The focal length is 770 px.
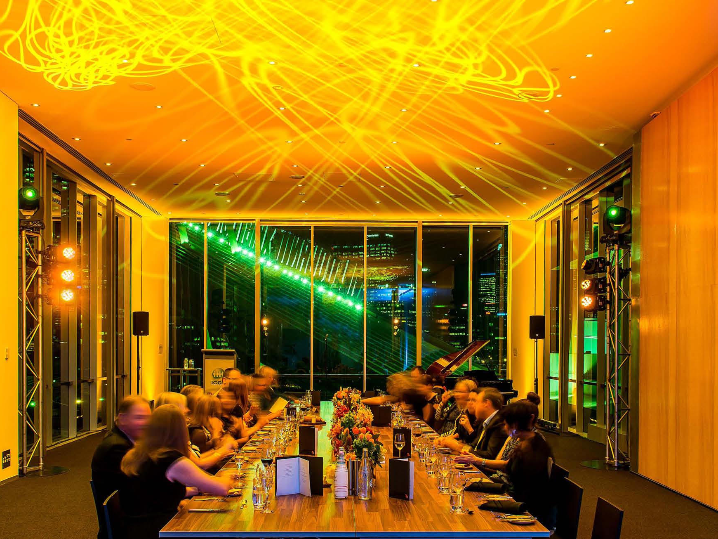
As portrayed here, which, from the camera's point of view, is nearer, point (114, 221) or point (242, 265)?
point (114, 221)

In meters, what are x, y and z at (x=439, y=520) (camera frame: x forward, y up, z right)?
(3.72, -1.21, 0.39)

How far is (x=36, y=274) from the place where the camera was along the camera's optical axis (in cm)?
884

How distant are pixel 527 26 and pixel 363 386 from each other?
11.7 metres

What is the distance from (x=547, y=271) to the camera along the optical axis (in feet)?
49.1

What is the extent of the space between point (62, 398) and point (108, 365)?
172 centimetres

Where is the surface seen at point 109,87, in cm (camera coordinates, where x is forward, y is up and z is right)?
(758, 180, -246)

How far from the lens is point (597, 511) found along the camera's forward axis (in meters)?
3.99

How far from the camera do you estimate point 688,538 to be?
6167mm

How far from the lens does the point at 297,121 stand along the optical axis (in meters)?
8.84

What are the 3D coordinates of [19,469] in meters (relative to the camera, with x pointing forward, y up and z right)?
(8.67, -2.26, -3.83)

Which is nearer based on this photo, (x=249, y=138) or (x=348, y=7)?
(x=348, y=7)

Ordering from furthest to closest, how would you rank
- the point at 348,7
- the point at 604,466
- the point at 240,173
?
the point at 240,173 → the point at 604,466 → the point at 348,7

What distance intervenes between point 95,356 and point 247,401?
17.7 ft

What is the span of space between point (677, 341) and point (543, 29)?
3.67 meters

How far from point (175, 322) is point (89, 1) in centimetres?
1168

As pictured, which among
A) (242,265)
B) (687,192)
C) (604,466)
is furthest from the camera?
(242,265)

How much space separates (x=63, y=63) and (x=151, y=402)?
350 inches

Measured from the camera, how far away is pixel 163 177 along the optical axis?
478 inches

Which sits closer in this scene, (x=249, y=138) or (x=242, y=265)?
(x=249, y=138)

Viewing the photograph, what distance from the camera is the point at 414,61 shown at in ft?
22.3

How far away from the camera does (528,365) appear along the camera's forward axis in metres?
15.9

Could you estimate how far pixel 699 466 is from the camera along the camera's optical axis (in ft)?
24.2
